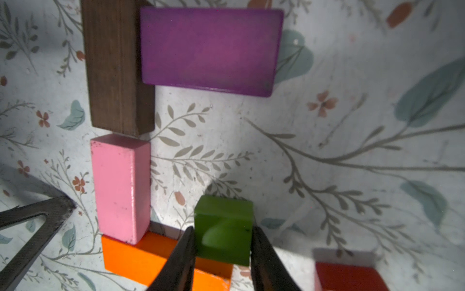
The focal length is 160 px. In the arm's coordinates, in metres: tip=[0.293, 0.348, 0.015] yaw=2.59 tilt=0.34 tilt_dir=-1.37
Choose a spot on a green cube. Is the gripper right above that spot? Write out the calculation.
Green cube: pixel (223, 216)
Going straight down, the gripper lands at: (226, 235)
Error right in the image ~ 0.002 m
Error up in the image ~ 0.019 m
Image right, in the arm's axes = (cos(yaw), sin(yaw)) = (cos(2.59), sin(2.59)) = (-0.852, 0.524)
Image up, in the arm's axes = (-sin(yaw), cos(yaw)) = (-0.524, -0.852)
Move = error right * image right + error up * image up = 0.002 * (-0.852, 0.524) + 0.019 * (-0.524, -0.852) = (-0.012, -0.015) m
New position = tip + move = (0.293, 0.348) + (-0.012, -0.015) = (0.281, 0.333) m
Distance to move = sqrt((-0.012)**2 + (-0.015)**2) = 0.019 m
Lined up (within 0.02 m)? 0.019 < 0.02, so yes
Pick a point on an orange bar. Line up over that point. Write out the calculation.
Orange bar: pixel (141, 259)
Going straight down, the gripper lands at: (226, 235)
Error right in the image ~ -0.055 m
Error up in the image ~ -0.022 m
Image right, in the arm's axes = (cos(yaw), sin(yaw)) = (cos(2.59), sin(2.59)) = (-0.852, 0.524)
Image up, in the arm's axes = (-sin(yaw), cos(yaw)) = (-0.524, -0.852)
Move = error right * image right + error up * image up = -0.055 * (-0.852, 0.524) + (-0.022) * (-0.524, -0.852) = (0.058, -0.010) m
New position = tip + move = (0.293, 0.348) + (0.058, -0.010) = (0.351, 0.338) m
Distance to move = sqrt(0.058**2 + (-0.010)**2) = 0.059 m
Lined up to begin with (within 0.02 m)? 0.059 >= 0.02, so no
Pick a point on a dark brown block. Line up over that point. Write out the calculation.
Dark brown block: pixel (116, 68)
Going straight down, the gripper lands at: (226, 235)
Error right in the image ~ -0.051 m
Error up in the image ~ 0.085 m
Image right, in the arm's axes = (cos(yaw), sin(yaw)) = (cos(2.59), sin(2.59)) = (-0.852, 0.524)
Image up, in the arm's axes = (-sin(yaw), cos(yaw)) = (-0.524, -0.852)
Move = error right * image right + error up * image up = -0.051 * (-0.852, 0.524) + 0.085 * (-0.524, -0.852) = (-0.001, -0.099) m
New position = tip + move = (0.293, 0.348) + (-0.001, -0.099) = (0.292, 0.249) m
Distance to move = sqrt((-0.001)**2 + (-0.099)**2) = 0.099 m
Lined up to begin with (within 0.02 m)? 0.099 >= 0.02, so no
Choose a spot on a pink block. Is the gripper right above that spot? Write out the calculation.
Pink block: pixel (117, 186)
Going straight down, the gripper lands at: (226, 235)
Error right in the image ~ -0.063 m
Error up in the image ~ 0.026 m
Image right, in the arm's axes = (cos(yaw), sin(yaw)) = (cos(2.59), sin(2.59)) = (-0.852, 0.524)
Image up, in the arm's axes = (-sin(yaw), cos(yaw)) = (-0.524, -0.852)
Move = error right * image right + error up * image up = -0.063 * (-0.852, 0.524) + 0.026 * (-0.524, -0.852) = (0.040, -0.055) m
New position = tip + move = (0.293, 0.348) + (0.040, -0.055) = (0.333, 0.293) m
Distance to move = sqrt(0.040**2 + (-0.055)**2) = 0.068 m
Lined up (within 0.02 m)? 0.068 >= 0.02, so no
